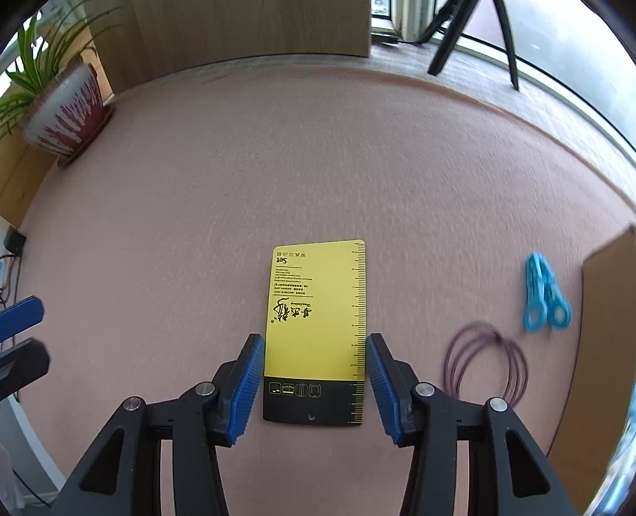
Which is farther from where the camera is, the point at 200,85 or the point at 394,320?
the point at 200,85

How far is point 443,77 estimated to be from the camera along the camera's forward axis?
0.691ft

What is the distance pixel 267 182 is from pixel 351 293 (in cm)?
9.4

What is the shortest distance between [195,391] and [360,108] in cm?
21.8

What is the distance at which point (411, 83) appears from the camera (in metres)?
0.195

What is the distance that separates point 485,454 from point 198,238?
0.594ft

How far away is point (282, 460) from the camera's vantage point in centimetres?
10.1

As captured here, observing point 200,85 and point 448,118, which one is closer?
point 448,118

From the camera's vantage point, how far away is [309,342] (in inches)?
4.49

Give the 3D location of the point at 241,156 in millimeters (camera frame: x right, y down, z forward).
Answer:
(-56, -76, 176)

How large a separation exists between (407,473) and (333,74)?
32.2 cm

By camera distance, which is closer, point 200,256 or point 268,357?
point 268,357

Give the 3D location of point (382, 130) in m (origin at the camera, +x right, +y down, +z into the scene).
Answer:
(0.049, -0.098, 0.173)

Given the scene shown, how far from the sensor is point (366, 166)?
0.161 metres

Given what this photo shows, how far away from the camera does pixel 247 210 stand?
0.515 ft

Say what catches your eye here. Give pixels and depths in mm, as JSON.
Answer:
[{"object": "yellow card", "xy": [315, 317], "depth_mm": 118}, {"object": "table", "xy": [313, 173], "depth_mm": 162}]

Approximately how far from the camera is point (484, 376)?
10.6 cm

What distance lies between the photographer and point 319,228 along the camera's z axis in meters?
0.147
